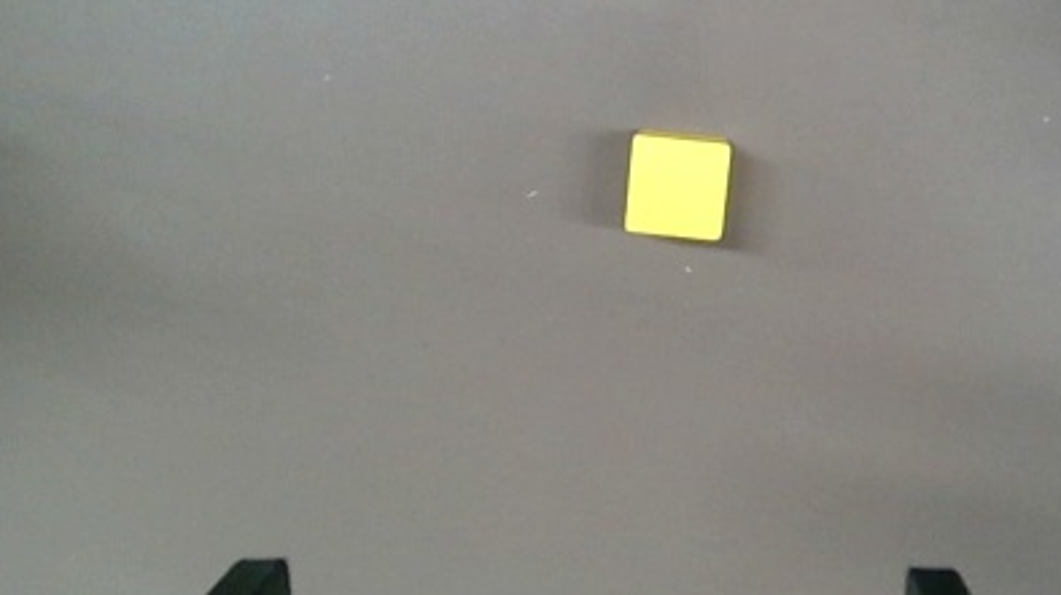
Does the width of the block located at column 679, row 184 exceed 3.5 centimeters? Yes.
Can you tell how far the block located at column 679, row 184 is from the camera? 53.3 centimeters.
